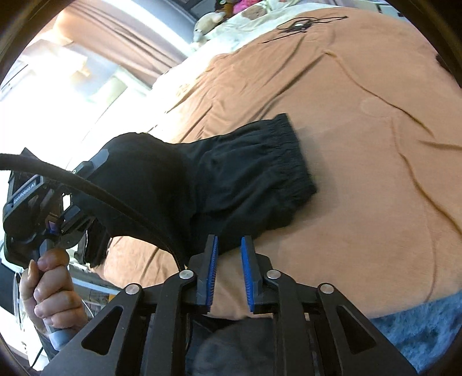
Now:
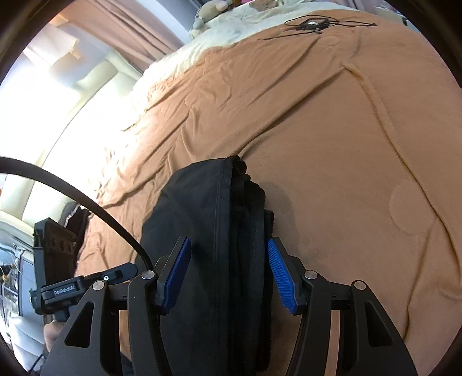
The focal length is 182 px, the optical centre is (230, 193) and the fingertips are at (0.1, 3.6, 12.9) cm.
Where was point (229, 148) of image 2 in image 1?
[255, 109]
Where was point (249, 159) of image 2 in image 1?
[270, 113]
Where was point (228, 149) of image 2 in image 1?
[254, 110]
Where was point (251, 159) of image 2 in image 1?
[272, 112]
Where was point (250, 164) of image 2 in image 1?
[273, 115]
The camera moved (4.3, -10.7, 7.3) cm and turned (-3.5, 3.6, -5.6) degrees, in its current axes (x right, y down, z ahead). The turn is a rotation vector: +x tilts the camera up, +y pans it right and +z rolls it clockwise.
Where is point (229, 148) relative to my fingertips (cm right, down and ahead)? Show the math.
Match in image 1: (255, 109)
Lens distortion: too large to triangulate
Depth ≈ 22.0 cm
Right of the camera ≈ 0.0 cm
Down from the camera ≈ -5.6 cm
Offset = (right, down, depth) - fingertips = (0.0, -5.6, 22.0) - (0.1, 3.6, 12.9) = (-0.1, -9.2, 9.1) cm
Would the fingertips close on that exact spot? no
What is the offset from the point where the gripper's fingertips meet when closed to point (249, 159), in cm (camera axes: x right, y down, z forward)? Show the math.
Match in image 1: (270, 113)
Lens distortion: too large to triangulate
Depth ≈ 19.4 cm
Right of the camera = (x - centre x) · depth / focal length = (249 - 230) · 19.4 / 182 = 2.0 cm
Down from the camera = (y - centre y) · depth / focal length = (159 - 193) · 19.4 / 182 = -3.6 cm
Offset = (right, down, depth) - fingertips = (2.0, -3.6, 19.4) - (0.1, 3.6, 12.9) = (1.9, -7.2, 6.5) cm
Would the fingertips close on that exact spot? no
